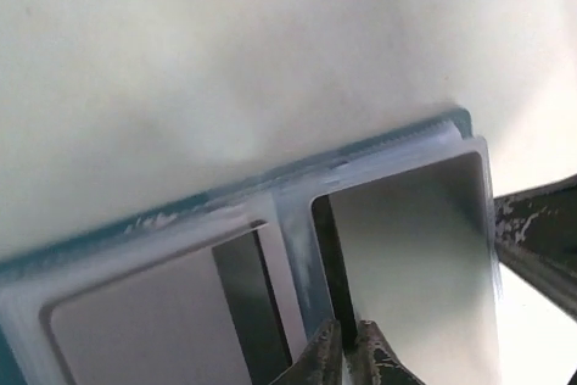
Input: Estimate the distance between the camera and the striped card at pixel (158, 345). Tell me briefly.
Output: Around 11.7 cm.
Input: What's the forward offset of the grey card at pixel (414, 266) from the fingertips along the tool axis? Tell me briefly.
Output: Around 1.9 cm to go.
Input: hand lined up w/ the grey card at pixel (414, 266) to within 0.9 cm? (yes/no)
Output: no
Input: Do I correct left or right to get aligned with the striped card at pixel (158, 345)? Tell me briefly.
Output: I'm going with left.
